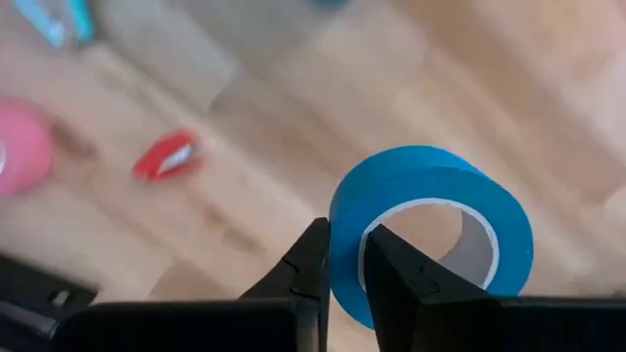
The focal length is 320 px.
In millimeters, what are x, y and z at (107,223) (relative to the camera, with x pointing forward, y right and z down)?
(223, -150, 33)

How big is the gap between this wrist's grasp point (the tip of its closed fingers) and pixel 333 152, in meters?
0.112

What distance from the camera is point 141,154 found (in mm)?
211

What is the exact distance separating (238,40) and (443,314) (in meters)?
0.195

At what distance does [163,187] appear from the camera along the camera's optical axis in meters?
0.218

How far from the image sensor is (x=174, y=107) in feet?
0.673

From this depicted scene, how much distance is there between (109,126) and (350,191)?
0.187 metres

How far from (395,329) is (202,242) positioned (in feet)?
0.616

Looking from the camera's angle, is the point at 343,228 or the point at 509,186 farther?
the point at 509,186

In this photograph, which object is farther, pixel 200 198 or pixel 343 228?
pixel 200 198

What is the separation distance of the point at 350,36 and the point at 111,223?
0.208 metres

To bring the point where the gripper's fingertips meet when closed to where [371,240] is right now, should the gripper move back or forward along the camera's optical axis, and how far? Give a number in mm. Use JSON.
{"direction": "back", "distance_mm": 21}

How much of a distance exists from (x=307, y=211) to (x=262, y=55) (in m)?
0.108

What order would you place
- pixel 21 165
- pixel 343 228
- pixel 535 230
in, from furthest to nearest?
pixel 535 230
pixel 21 165
pixel 343 228

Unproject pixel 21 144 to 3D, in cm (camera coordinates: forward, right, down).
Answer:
(19.2, -18.3, -2.0)

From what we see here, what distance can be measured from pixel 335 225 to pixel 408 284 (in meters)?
0.032

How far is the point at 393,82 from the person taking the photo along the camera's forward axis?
0.205m

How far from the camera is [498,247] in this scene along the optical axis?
0.099m

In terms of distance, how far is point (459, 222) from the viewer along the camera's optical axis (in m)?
0.230

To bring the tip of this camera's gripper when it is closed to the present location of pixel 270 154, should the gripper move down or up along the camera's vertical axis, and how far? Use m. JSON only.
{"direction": "up", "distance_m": 0.034}

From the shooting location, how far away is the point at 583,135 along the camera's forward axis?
217mm

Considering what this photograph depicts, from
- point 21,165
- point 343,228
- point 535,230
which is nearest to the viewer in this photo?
point 343,228

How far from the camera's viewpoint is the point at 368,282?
9.1cm

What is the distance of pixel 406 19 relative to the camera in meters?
0.196

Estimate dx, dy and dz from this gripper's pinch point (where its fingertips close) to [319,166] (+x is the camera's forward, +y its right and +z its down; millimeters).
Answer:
(108, -10, -25)

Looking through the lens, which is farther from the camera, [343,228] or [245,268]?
[245,268]

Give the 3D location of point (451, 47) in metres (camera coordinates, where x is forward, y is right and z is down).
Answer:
(0.201, 0.085, -0.082)
